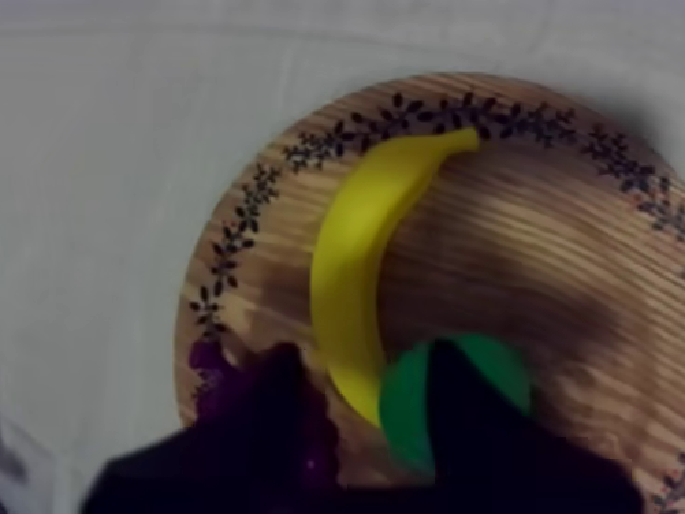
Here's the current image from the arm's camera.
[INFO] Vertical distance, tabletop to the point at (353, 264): 0.034 metres
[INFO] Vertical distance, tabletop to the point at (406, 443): 0.049 metres
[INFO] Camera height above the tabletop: 0.262 metres
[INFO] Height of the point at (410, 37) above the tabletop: 0.000 metres
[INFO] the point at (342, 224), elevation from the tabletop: 0.037 metres
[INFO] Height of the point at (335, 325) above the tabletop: 0.034 metres
